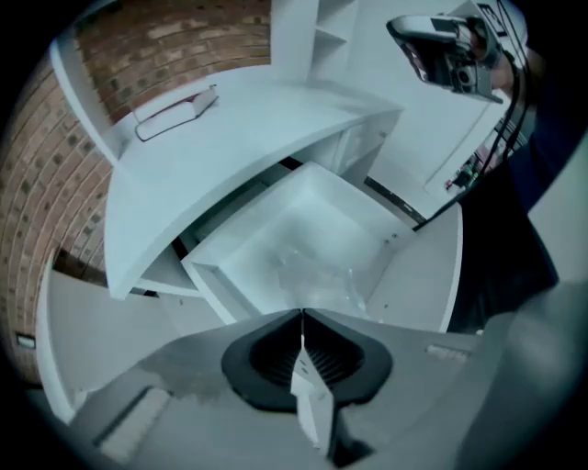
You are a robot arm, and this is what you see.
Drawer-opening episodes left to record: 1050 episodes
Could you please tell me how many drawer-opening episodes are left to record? 1050 episodes
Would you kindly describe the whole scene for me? A white desk with a curved front edge stands near a brick wall, and a drawer beneath its top is pulled open with something clear and plastic-looking inside. A red-and-white object lies on the desktop, and a person in dark clothing at the right is holding a device with cables. The dark and pale jaws of a gripper are visible at the bottom of the view.
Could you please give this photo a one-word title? Drawer
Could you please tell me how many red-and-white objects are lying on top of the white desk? There is one red-and-white object on top of the desk.
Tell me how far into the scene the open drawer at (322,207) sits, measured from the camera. about 0.354 m
